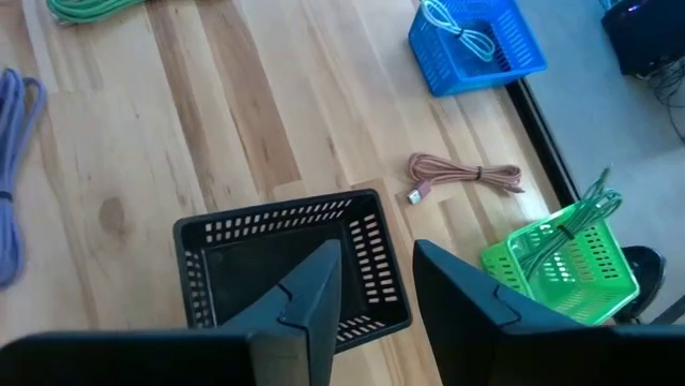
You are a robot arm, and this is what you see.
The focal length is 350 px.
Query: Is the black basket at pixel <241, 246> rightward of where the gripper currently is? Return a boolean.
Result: false
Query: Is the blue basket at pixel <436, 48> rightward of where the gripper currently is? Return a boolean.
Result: true
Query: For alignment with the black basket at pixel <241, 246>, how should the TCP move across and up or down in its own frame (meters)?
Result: left: 0.101 m, down: 0.087 m
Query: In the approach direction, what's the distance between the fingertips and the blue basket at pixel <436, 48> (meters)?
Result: around 0.323 m
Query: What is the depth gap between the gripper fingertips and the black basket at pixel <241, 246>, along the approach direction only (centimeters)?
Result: around 16.0 cm
